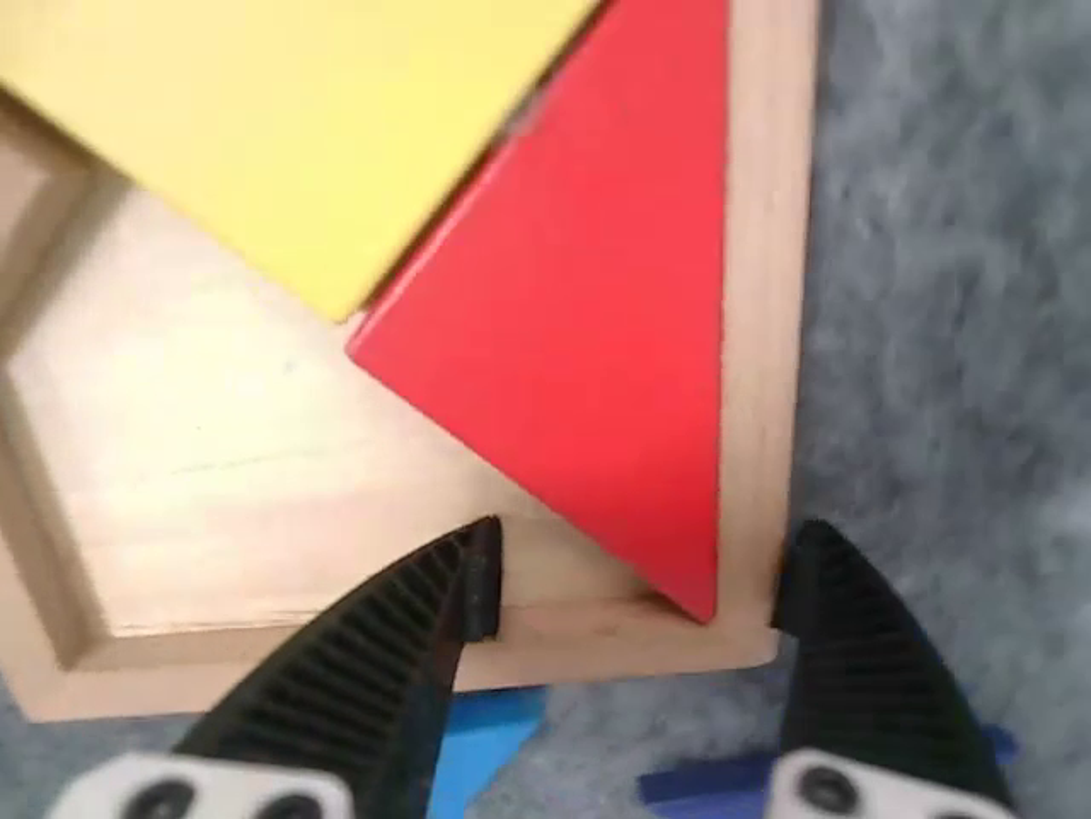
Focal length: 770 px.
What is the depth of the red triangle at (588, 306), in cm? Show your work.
Physical size ≈ 4.4 cm
Opposite edges: (381, 302), (720, 309)
Size in the image = √((720 - 381)² + (309 - 302)²) = 339 px
Depth = focal length × physical size / size in the image = 770 × 4.4 / 339 = 10.0 cm
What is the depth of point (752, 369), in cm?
10.6
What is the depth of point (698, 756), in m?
0.139
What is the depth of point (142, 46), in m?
0.084
